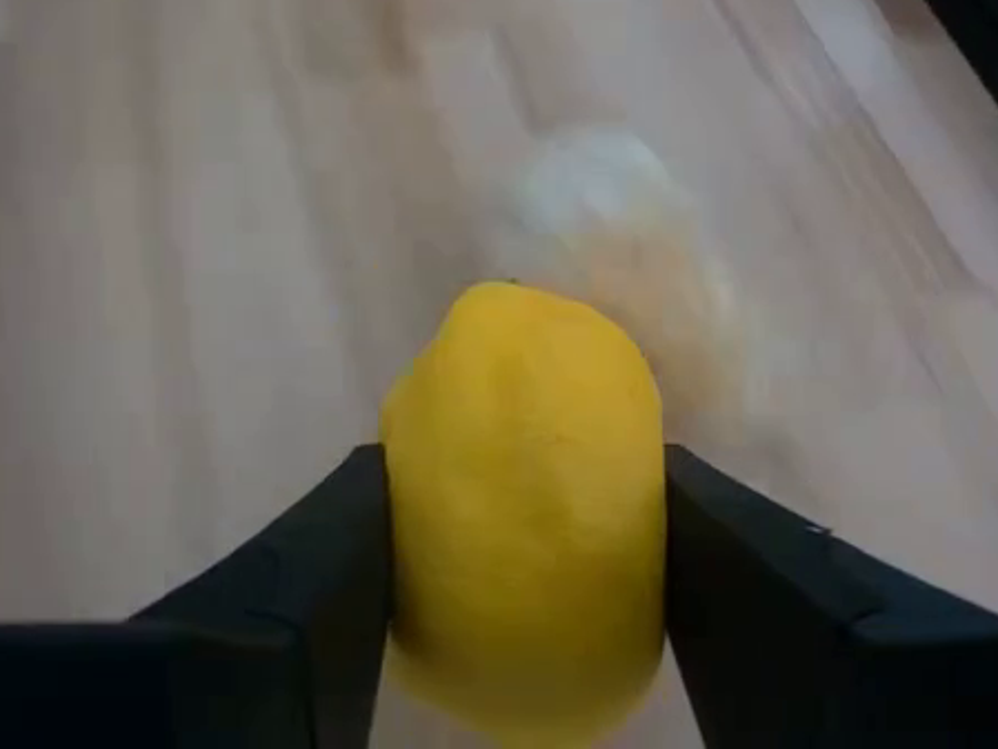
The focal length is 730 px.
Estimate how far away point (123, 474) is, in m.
0.137
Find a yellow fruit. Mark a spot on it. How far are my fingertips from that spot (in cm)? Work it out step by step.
Where the fingertips would meet: at (527, 477), depth ≈ 10.9 cm
Yellow fruit: at (521, 503), depth ≈ 8.6 cm
Ahead = object depth - fingertip depth = 8.6 - 10.9 = -2.3 cm
Right of the fingertips ≈ -0.3 cm
Down from the fingertips ≈ -0.1 cm
Distance = √(ahead² + right² + down²) = √((-2.3)² + (-0.3)² + (-0.1)²) = 2.3 cm
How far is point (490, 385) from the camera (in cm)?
9.1
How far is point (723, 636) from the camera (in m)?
0.078
